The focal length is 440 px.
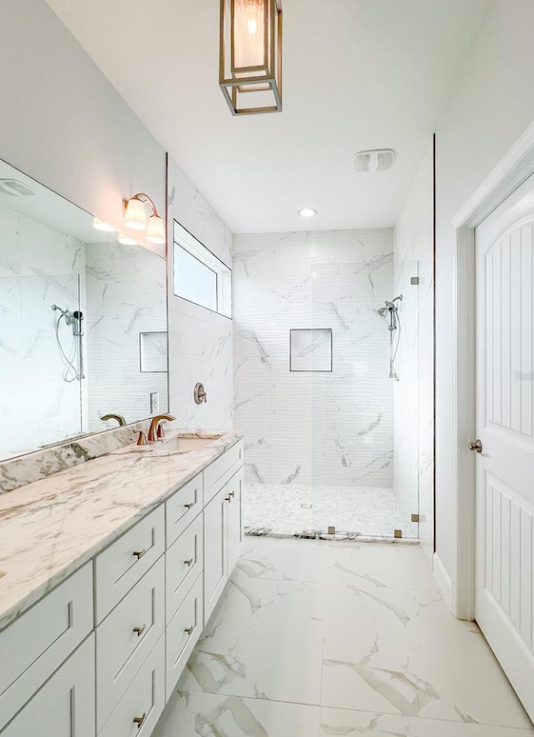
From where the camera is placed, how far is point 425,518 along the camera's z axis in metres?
2.96

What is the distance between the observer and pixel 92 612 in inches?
40.2

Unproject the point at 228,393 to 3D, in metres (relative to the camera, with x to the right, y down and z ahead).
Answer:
(-0.39, 0.26, 4.44)

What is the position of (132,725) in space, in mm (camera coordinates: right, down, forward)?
(-377, 1001, 1217)

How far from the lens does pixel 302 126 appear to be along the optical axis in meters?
2.57

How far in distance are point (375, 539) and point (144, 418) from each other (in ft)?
6.26

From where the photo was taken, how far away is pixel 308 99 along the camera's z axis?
7.62ft

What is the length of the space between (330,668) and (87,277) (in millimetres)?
2011

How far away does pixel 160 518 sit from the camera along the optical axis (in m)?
1.44

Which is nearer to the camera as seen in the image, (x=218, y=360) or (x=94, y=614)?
(x=94, y=614)

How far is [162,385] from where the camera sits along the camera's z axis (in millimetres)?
2694

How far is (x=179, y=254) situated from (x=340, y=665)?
2656mm

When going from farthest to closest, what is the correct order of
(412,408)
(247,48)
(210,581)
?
(412,408), (210,581), (247,48)

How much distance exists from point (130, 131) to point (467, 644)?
304 centimetres

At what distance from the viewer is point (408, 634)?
2082 millimetres

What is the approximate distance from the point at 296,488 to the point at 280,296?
192 cm

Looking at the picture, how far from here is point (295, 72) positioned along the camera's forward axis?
212 centimetres

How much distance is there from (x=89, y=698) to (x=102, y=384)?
52.9 inches

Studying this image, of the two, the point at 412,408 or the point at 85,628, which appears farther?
the point at 412,408

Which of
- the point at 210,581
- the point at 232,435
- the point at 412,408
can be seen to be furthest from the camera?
the point at 412,408

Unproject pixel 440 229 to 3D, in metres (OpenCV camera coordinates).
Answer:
(0.99, -0.80, 2.57)

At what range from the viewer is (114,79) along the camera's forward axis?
2.13 metres

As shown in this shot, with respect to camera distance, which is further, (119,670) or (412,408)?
(412,408)
